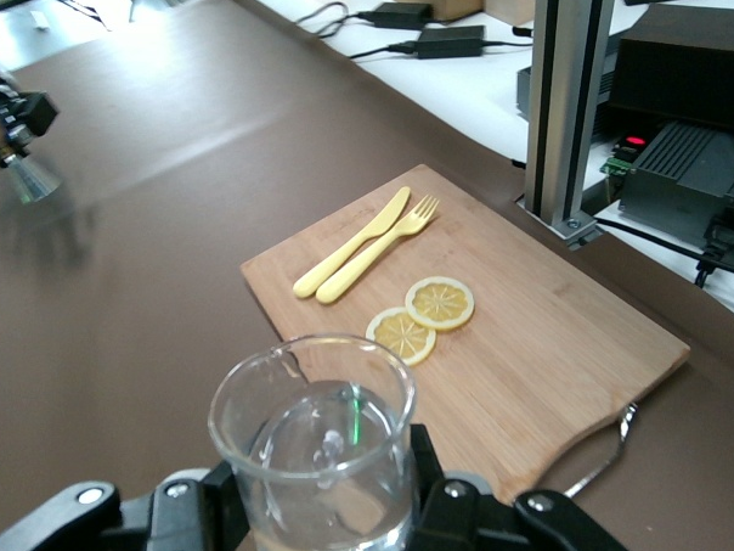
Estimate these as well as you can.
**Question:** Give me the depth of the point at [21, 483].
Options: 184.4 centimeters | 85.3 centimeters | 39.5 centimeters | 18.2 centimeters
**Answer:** 39.5 centimeters

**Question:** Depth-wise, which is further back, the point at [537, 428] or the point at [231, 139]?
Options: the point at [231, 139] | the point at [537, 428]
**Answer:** the point at [231, 139]

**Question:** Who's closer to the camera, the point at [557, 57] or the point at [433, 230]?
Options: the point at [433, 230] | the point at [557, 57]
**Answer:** the point at [557, 57]

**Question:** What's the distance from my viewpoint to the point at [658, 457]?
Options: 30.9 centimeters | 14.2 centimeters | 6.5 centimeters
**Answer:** 30.9 centimeters

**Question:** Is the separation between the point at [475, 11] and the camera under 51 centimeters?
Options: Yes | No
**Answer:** No

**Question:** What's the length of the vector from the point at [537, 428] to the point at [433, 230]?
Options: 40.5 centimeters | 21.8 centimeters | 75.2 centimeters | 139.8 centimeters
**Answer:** 21.8 centimeters

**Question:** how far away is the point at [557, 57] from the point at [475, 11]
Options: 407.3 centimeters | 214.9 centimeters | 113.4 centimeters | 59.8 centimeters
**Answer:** 59.8 centimeters

